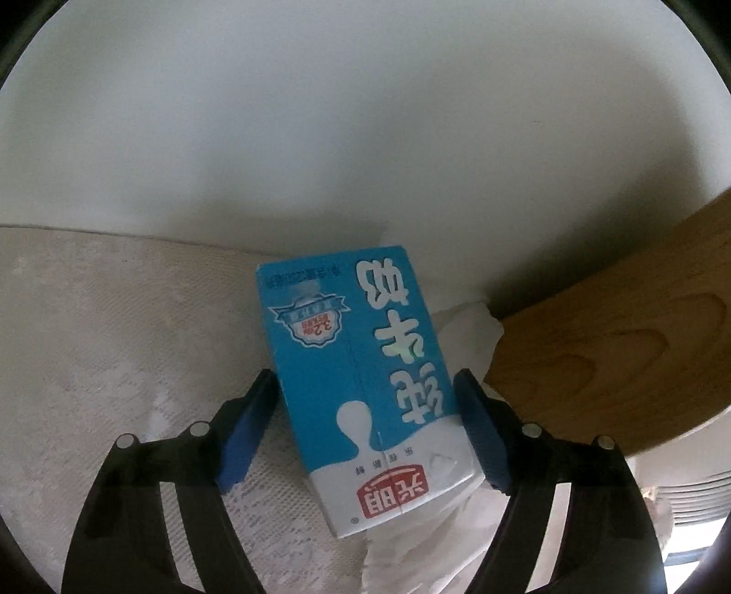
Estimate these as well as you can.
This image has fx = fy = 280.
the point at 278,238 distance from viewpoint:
12 cm
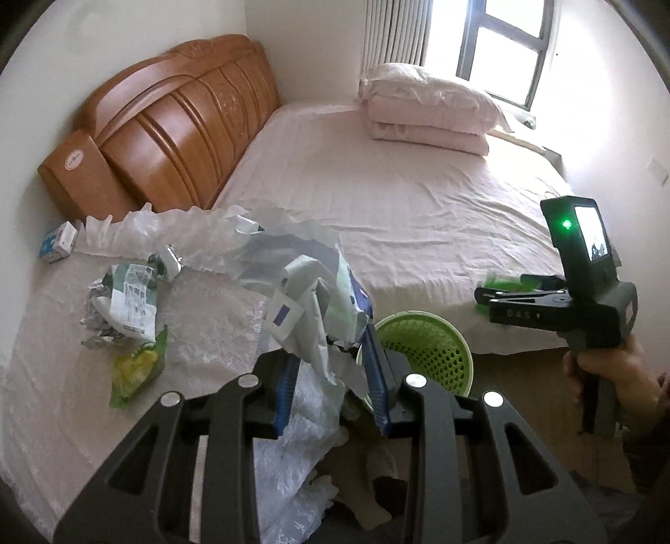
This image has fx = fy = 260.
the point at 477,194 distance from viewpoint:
88 cm
